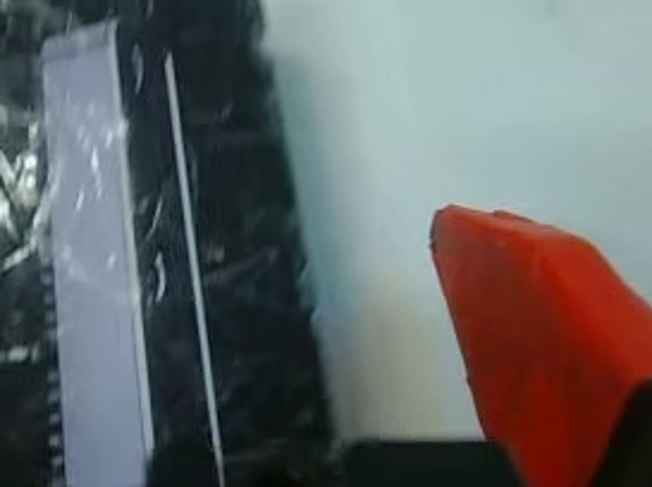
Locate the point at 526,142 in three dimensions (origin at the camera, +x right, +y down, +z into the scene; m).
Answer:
(0.036, -0.019, 0.146)

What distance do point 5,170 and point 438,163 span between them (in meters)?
0.08

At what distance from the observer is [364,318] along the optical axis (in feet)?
0.43

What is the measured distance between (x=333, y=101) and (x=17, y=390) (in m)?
0.08

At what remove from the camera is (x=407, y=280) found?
133mm

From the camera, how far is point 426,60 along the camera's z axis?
0.15 m

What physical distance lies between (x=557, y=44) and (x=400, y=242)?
0.05 metres

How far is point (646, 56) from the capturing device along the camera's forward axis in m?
0.15

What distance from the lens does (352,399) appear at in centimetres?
12.5

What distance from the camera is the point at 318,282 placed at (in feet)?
0.43

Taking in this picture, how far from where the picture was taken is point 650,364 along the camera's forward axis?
0.08 meters

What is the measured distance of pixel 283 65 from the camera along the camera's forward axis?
146 millimetres

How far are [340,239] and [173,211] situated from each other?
0.123 feet

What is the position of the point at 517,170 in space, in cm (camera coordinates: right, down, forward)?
(3.4, -1.3, 14.3)

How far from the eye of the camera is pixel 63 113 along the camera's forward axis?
0.11 metres

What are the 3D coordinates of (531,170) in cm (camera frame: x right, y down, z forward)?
(3.7, -1.3, 14.4)
